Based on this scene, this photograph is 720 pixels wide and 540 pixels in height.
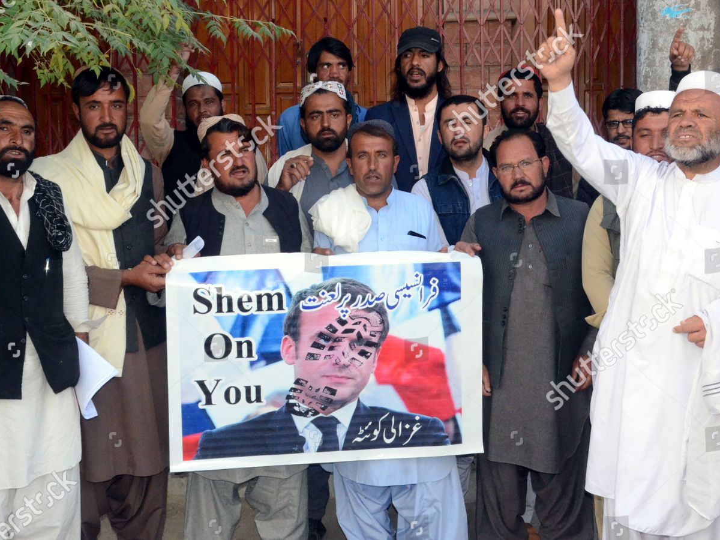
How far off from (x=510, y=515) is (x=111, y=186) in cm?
248

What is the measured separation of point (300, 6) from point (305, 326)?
10.6ft

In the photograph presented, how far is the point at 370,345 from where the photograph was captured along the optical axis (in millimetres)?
3932

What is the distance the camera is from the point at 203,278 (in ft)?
12.7

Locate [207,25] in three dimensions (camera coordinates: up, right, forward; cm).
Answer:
(121, -75, 426)

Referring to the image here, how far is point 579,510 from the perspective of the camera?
4182 mm

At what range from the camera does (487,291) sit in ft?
13.5

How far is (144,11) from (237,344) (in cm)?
149

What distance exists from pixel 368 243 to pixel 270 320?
2.03ft

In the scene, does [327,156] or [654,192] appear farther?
[327,156]

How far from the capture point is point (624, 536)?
374 cm

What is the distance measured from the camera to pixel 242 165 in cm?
408

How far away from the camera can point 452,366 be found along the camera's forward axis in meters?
3.98

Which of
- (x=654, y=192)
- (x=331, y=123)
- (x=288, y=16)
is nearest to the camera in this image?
(x=654, y=192)

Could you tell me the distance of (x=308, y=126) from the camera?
4714 mm

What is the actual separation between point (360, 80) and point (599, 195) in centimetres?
279

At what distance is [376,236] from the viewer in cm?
414

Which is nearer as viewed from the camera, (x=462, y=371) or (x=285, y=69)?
(x=462, y=371)

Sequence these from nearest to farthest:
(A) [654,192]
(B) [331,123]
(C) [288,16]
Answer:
1. (A) [654,192]
2. (B) [331,123]
3. (C) [288,16]

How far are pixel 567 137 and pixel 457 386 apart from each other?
1229 mm

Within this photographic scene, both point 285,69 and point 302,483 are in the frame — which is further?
point 285,69

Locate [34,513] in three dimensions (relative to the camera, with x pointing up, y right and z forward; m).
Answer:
(-1.04, -1.39, 3.66)

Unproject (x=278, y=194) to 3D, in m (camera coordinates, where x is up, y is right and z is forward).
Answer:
(0.37, -0.40, 4.23)
